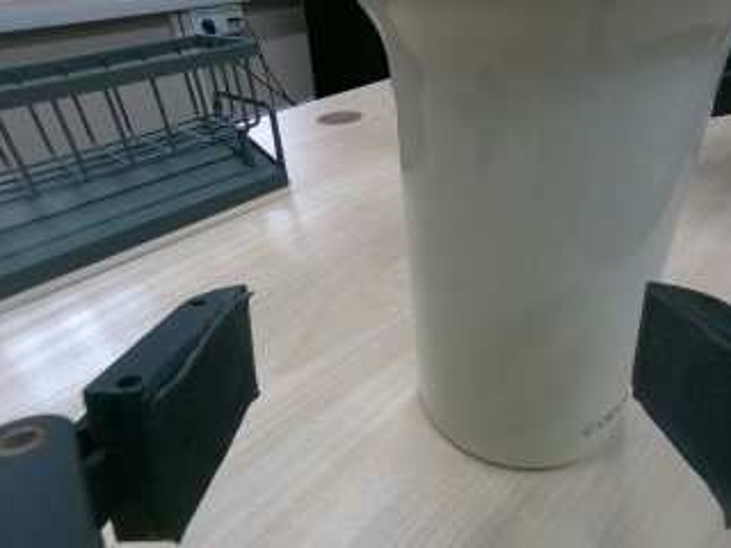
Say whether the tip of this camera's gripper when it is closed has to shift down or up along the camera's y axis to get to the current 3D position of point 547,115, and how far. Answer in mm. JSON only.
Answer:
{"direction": "up", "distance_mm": 40}

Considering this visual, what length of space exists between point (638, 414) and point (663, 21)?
0.455 feet

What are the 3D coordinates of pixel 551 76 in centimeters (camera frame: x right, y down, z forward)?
(3.6, -3.8, 9.3)

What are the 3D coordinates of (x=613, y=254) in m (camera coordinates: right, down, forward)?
(0.060, -0.005, 0.115)

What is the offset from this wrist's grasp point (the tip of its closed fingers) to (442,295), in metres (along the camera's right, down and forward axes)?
(0.003, -0.001, 0.026)

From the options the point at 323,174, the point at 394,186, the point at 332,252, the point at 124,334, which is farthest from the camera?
the point at 323,174

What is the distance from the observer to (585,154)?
10.1cm

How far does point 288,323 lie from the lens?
0.804ft

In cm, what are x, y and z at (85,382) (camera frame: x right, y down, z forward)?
(-12.2, 4.8, 22.7)

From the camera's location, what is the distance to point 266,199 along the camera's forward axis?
0.372m

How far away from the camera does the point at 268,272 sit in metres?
0.286

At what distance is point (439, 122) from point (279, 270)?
19.2 centimetres

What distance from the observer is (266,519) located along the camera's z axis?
0.528ft

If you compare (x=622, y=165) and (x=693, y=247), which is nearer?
(x=622, y=165)

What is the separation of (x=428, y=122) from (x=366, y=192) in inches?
9.97

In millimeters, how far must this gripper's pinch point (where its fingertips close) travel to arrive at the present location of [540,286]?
26

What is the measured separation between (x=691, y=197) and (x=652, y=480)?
0.761 ft

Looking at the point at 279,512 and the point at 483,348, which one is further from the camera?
the point at 279,512

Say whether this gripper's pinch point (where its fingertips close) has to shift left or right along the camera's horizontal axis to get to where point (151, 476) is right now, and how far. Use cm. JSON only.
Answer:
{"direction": "left", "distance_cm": 4.7}

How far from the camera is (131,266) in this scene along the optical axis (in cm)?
31.0

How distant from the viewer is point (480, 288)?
0.418ft

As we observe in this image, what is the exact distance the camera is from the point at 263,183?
0.375 m

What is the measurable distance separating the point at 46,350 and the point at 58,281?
0.068 metres

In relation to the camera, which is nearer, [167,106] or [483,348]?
[483,348]

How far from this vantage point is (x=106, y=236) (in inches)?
12.52

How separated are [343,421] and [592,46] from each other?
0.150m

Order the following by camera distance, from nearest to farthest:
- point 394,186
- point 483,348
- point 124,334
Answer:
1. point 483,348
2. point 124,334
3. point 394,186
